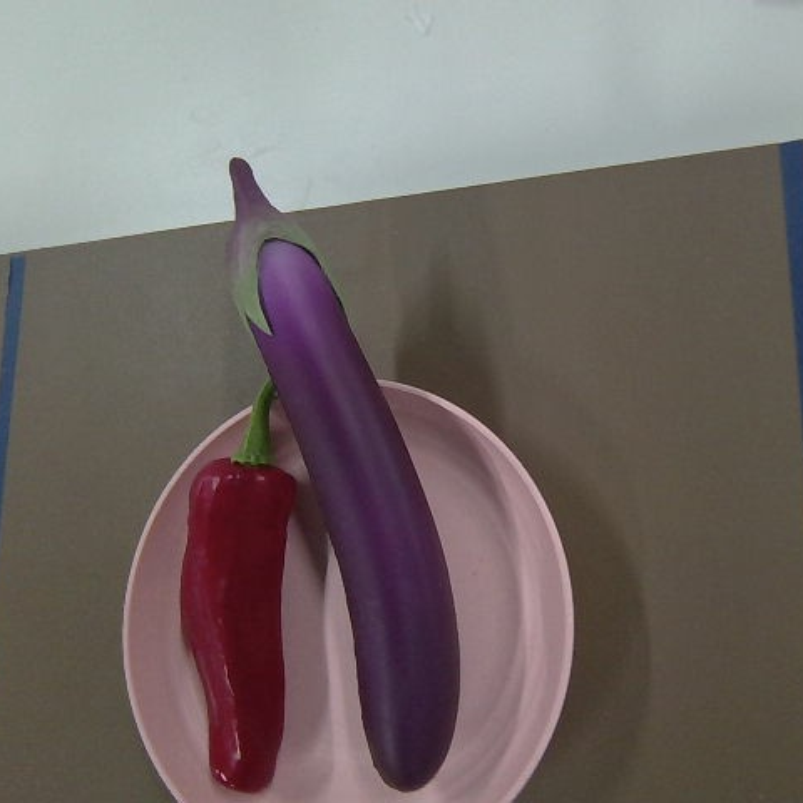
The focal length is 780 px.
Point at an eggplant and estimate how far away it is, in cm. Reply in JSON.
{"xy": [360, 469], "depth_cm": 27.3}
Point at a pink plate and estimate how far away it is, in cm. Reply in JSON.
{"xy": [494, 522], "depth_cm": 32.8}
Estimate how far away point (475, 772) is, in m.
0.31
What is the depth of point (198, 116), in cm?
53.9
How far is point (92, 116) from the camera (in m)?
0.56
